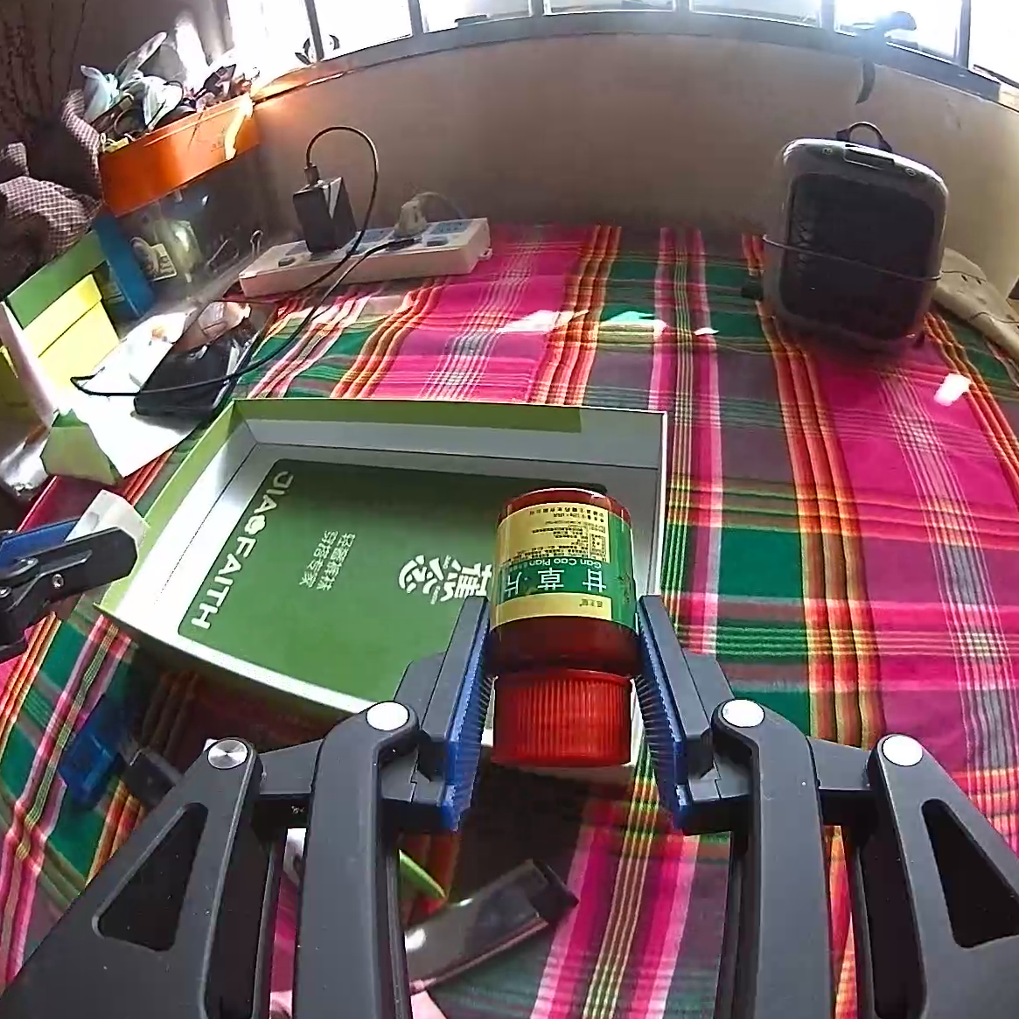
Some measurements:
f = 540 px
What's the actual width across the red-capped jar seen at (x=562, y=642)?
Approximately 1.1 in.

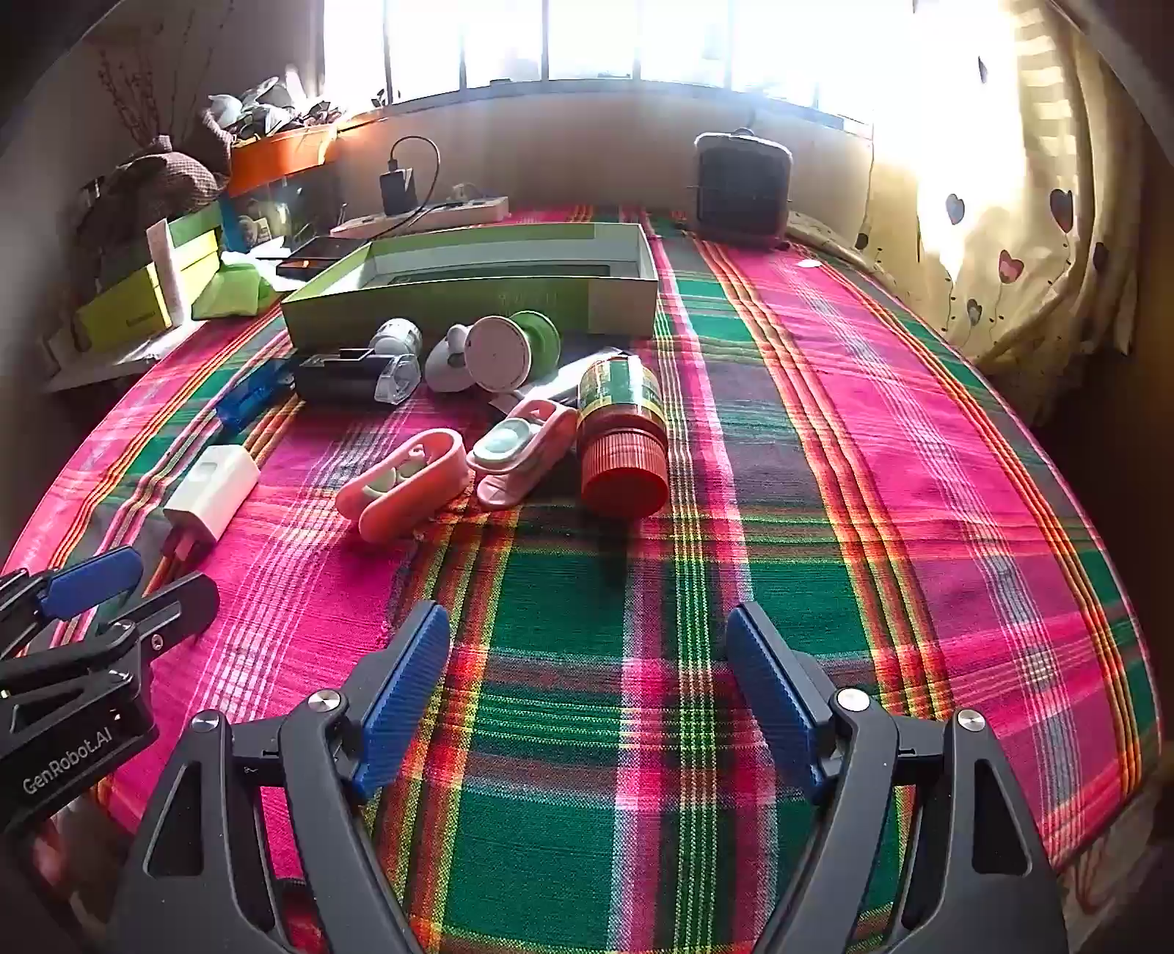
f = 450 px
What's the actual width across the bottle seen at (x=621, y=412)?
Approximately 1.1 in.

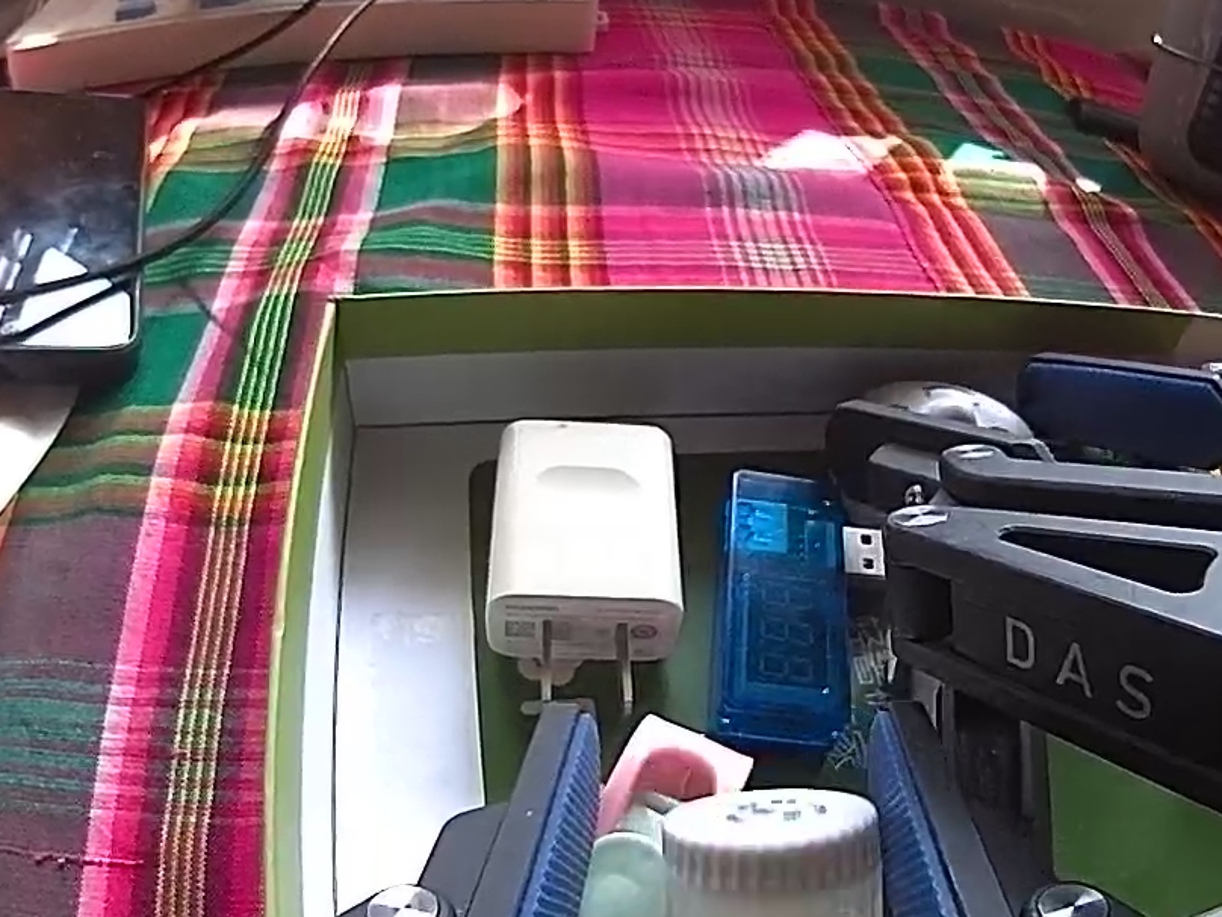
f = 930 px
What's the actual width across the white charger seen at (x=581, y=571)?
Approximately 1.2 in.

